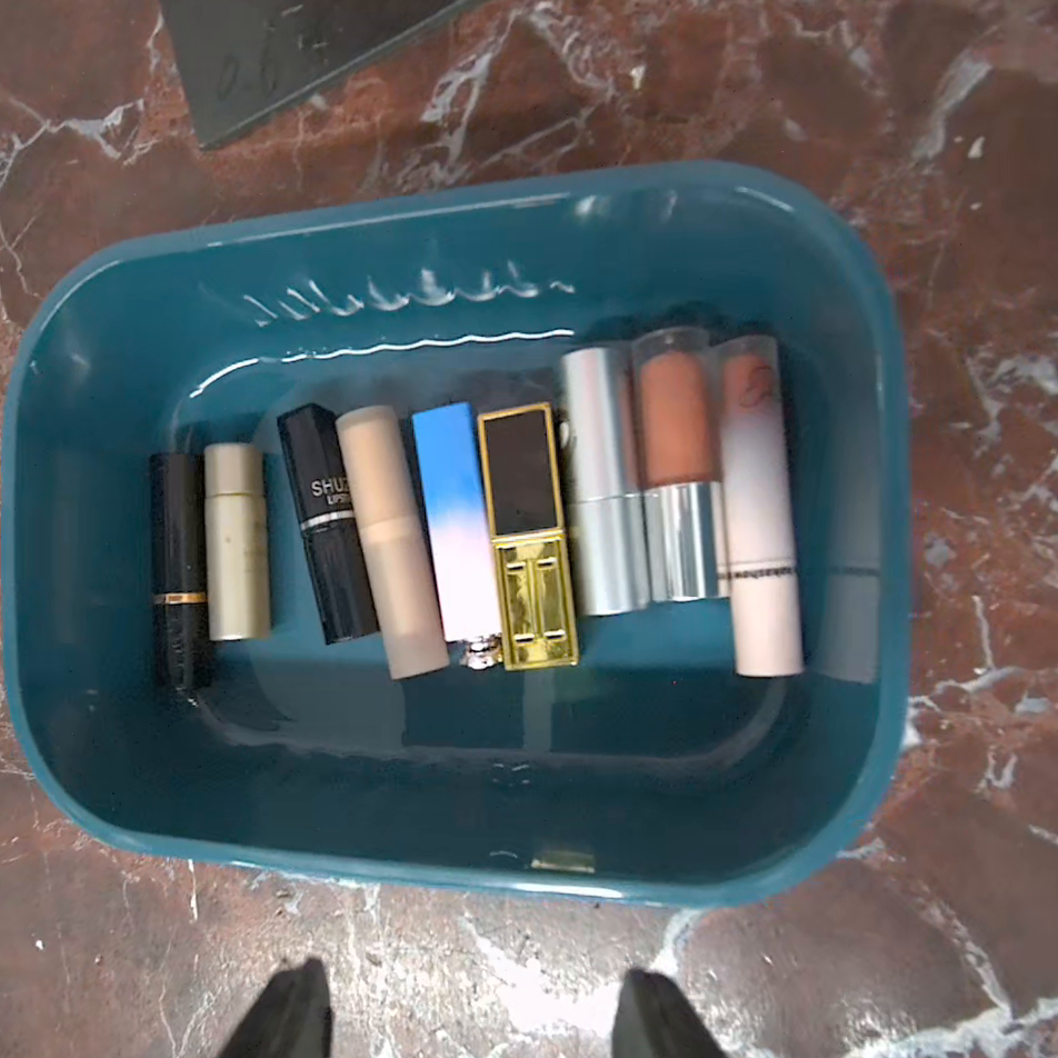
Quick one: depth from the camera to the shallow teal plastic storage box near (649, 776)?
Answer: Somewhere near 23.5 centimeters.
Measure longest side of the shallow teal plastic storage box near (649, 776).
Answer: close to 24.6 centimeters
